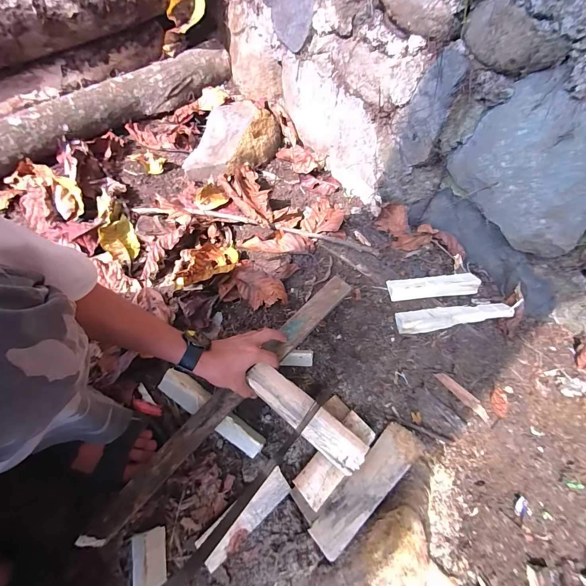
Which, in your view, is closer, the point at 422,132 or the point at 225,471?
the point at 225,471

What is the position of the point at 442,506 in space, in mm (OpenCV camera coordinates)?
(238, 340, 474)

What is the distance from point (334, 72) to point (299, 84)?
6.02 inches

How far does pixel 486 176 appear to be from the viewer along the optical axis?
56.5cm

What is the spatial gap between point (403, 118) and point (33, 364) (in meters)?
0.734

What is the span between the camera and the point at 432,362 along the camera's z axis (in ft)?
1.957

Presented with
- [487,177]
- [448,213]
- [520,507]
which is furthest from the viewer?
[448,213]

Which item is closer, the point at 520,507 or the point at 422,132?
the point at 520,507

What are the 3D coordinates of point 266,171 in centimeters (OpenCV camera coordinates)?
(-7.5, -34.6, 84.9)

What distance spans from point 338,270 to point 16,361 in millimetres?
602

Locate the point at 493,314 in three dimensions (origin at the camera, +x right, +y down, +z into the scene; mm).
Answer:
(412, 45, 614)

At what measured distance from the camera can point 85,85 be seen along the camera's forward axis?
853 millimetres

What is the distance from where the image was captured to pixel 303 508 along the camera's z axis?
0.449 m

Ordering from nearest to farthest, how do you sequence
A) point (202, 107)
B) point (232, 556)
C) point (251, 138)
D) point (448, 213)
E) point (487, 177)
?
point (232, 556), point (487, 177), point (448, 213), point (251, 138), point (202, 107)

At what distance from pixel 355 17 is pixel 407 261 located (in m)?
0.533

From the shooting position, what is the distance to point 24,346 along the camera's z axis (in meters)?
0.171

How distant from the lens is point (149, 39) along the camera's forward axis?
92.2cm

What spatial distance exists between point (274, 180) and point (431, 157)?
39.7cm

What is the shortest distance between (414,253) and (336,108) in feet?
1.371

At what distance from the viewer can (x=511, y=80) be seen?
0.504 m

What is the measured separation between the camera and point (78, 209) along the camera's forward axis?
701 mm

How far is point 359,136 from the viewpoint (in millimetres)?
737

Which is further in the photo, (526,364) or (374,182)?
(374,182)
